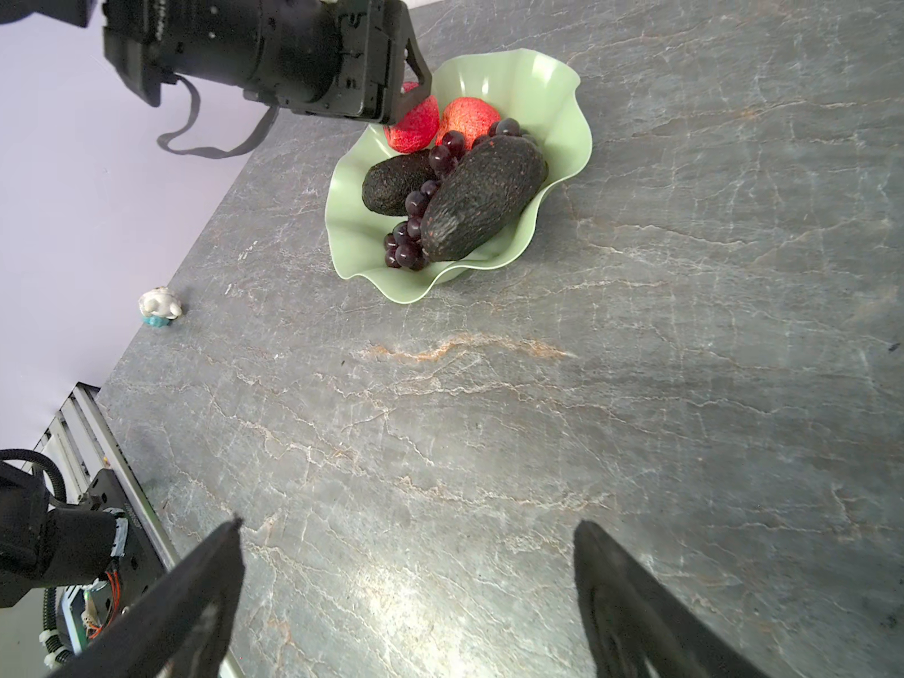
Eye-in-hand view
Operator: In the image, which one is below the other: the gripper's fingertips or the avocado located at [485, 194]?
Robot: The gripper's fingertips
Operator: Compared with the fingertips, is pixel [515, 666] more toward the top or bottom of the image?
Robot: Bottom
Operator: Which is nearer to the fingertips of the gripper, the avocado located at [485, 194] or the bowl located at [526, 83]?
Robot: The avocado
